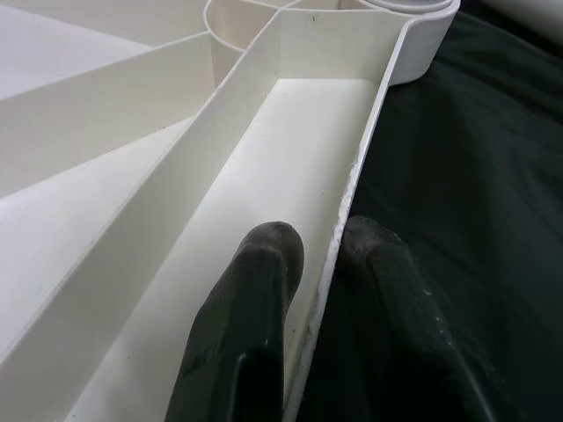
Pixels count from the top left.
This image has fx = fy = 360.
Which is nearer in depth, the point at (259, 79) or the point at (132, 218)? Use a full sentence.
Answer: Weighing the point at (259, 79) against the point at (132, 218) for camera distance, the nearer is the point at (132, 218).
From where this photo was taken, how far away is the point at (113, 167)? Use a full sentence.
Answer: The distance from the camera to the point at (113, 167) is 7.0 inches.
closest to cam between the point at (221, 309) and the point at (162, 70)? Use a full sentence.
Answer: Depth-wise, of the point at (221, 309) and the point at (162, 70), the nearer is the point at (221, 309).
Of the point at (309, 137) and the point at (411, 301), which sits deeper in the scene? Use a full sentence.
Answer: Checking the point at (309, 137) against the point at (411, 301), the farther from the camera turns out to be the point at (309, 137).
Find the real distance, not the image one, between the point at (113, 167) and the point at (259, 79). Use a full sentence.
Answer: The Euclidean distance from the point at (113, 167) to the point at (259, 79) measures 3.5 inches.
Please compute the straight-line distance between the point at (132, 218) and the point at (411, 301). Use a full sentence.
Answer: The estimated distance from the point at (411, 301) to the point at (132, 218) is 3.6 inches.
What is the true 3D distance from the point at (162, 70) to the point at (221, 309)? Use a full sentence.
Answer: A string stretched from the point at (162, 70) to the point at (221, 309) would measure 6.1 inches.
